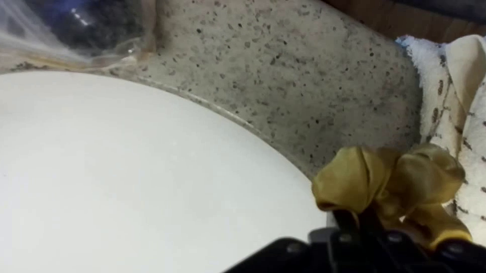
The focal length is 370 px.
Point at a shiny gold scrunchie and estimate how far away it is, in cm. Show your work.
Location: (394, 182)
Opposite edges: (316, 201), (454, 195)
Span in pixels = sqrt((454 - 316)^2 + (201 - 195)^2) = 138 px
Real span ≈ 5.7 cm
Distance from the camera = focal length * real span / span in pixels = 370 * 5.7 / 138 = 15.3 cm
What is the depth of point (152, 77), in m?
0.242
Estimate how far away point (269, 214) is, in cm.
28.4
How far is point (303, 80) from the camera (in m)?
0.251
